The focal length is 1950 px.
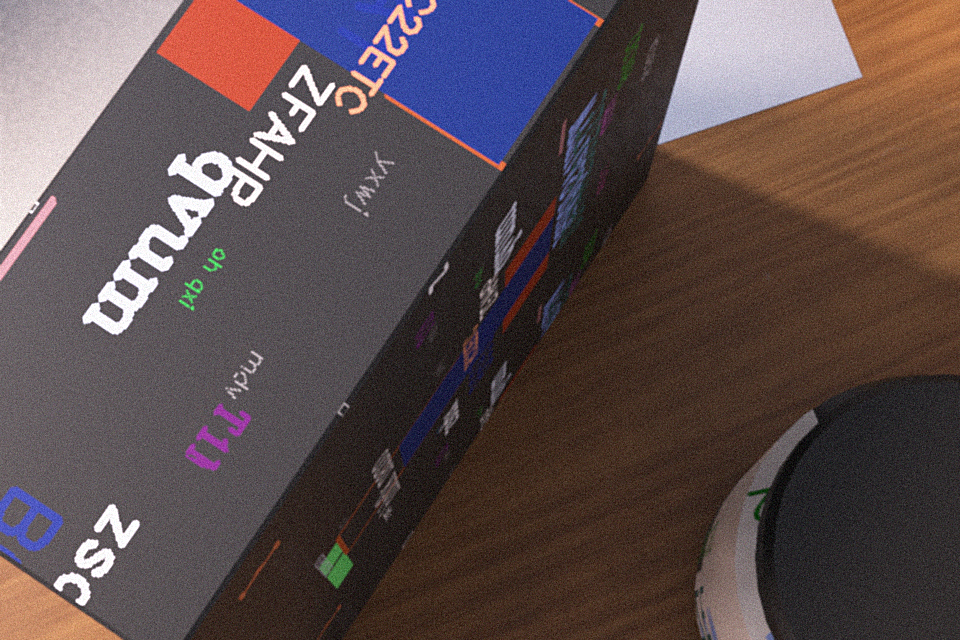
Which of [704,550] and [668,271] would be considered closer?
[704,550]

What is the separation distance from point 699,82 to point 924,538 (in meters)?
0.172

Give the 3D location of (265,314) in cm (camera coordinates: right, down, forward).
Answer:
(-3.3, -0.1, 29.5)

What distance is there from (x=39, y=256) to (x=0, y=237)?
0.738 ft

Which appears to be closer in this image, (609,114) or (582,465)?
(609,114)

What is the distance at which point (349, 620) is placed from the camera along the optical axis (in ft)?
1.572

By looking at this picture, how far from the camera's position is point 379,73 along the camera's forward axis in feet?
0.995

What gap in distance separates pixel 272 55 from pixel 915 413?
0.540ft

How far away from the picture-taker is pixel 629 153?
44.1 centimetres

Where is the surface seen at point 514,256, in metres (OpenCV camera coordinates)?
(0.006, -0.012, 0.365)

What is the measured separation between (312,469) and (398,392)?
1.50 inches

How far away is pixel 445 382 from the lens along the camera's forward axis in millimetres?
380

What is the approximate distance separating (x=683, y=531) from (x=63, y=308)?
9.41 inches

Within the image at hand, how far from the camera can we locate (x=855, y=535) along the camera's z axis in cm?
39.2

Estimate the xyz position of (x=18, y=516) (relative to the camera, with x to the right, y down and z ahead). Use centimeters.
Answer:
(-6.8, 2.9, 28.8)

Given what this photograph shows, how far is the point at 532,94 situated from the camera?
30.3 centimetres

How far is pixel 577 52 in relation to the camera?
0.998 ft

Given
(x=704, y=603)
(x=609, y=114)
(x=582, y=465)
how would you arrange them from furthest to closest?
1. (x=582, y=465)
2. (x=704, y=603)
3. (x=609, y=114)

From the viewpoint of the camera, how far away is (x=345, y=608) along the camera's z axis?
0.454 metres

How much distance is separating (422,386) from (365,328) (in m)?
0.060

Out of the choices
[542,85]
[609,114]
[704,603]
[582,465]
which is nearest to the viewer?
[542,85]

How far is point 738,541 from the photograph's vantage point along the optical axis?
0.411m

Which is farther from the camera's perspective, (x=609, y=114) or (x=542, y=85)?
(x=609, y=114)
